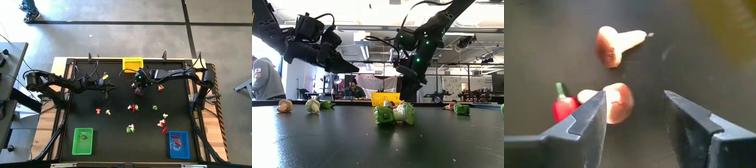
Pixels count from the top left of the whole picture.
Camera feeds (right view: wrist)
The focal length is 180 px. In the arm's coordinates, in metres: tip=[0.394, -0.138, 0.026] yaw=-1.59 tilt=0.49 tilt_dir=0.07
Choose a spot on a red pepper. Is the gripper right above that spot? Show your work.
Red pepper: pixel (563, 105)
Where the gripper would land: (637, 97)
Offset right in the picture ≈ -0.053 m
Offset up in the picture ≈ -0.006 m
Picture right, in the arm's axes = (cos(yaw), sin(yaw)) = (cos(-1.59), sin(-1.59)) = (-0.019, -1.000)
Picture up, in the arm's axes = (-sin(yaw), cos(yaw)) = (1.000, -0.019)
Move = offset right × picture right + offset up × picture up = -0.053 × (-0.019, -1.000) + (-0.006) × (1.000, -0.019) = (-0.005, 0.053) m
New position = tip + move = (0.394, -0.138) + (-0.005, 0.053) = (0.389, -0.085) m
Length of the move = √((-0.005)² + 0.053²) = 0.053 m
Lined up (within 0.02 m)? 0.053 ≥ 0.02, so no
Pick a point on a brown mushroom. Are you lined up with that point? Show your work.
Brown mushroom: pixel (614, 102)
Where the gripper would land: (637, 97)
Offset right in the picture ≈ -0.017 m
Offset up in the picture ≈ -0.003 m
Picture right, in the arm's axes = (cos(yaw), sin(yaw)) = (cos(-1.59), sin(-1.59)) = (-0.019, -1.000)
Picture up, in the arm's axes = (-sin(yaw), cos(yaw)) = (1.000, -0.019)
Move = offset right × picture right + offset up × picture up = -0.017 × (-0.019, -1.000) + (-0.003) × (1.000, -0.019) = (-0.003, 0.017) m
New position = tip + move = (0.394, -0.138) + (-0.003, 0.017) = (0.391, -0.121) m
Length of the move = √((-0.003)² + 0.017²) = 0.017 m
Lined up (within 0.02 m)? 0.017 < 0.02, so yes
